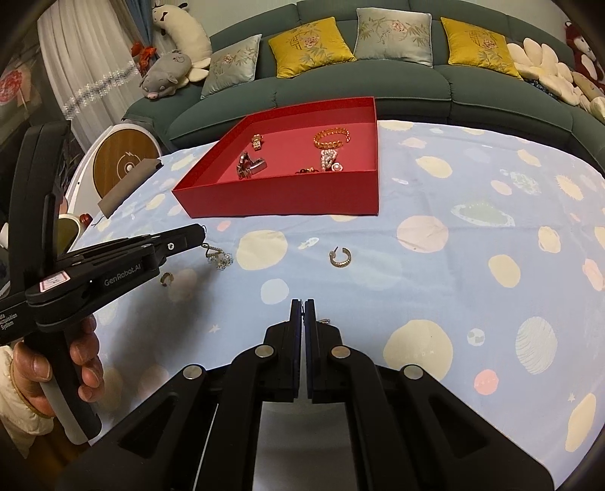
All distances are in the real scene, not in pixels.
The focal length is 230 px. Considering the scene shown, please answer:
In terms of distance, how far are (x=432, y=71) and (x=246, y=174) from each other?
91.5 centimetres

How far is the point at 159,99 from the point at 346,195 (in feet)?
4.761

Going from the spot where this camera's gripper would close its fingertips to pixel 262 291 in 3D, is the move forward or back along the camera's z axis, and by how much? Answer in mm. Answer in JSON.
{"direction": "forward", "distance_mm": 61}

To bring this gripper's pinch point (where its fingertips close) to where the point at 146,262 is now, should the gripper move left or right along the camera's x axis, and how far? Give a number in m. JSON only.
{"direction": "left", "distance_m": 0.087}

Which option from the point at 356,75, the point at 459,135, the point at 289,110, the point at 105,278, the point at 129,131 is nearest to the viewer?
the point at 105,278

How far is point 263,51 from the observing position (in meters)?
1.046

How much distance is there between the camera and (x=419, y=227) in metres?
0.191

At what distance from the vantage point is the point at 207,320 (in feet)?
0.597

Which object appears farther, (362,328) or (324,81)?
(324,81)

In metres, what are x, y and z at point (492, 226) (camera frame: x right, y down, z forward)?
(0.181, -0.017, 0.168)

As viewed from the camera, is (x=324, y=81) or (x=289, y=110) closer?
(x=289, y=110)

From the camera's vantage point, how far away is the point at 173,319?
0.190 metres

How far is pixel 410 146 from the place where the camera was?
0.914ft

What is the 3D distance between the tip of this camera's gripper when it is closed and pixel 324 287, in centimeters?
5.2

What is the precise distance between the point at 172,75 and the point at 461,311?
1.582 meters

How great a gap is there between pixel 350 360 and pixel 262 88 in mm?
1140

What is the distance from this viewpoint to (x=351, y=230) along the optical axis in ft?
0.686

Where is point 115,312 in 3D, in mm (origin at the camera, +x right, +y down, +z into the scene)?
(-236, 85, 214)

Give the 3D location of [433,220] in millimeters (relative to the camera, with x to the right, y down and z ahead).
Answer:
(122, -23, 192)

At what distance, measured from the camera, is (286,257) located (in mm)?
207

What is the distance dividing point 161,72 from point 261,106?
772 mm

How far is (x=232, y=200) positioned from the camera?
0.794ft

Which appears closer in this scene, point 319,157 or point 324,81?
point 319,157

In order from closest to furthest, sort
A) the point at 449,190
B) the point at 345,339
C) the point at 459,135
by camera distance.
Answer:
the point at 345,339, the point at 449,190, the point at 459,135

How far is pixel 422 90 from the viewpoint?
0.627 m

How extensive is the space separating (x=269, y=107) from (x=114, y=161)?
2.733 ft

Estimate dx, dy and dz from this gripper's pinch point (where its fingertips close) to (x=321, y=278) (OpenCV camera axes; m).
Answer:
(0.014, -0.010, 0.055)
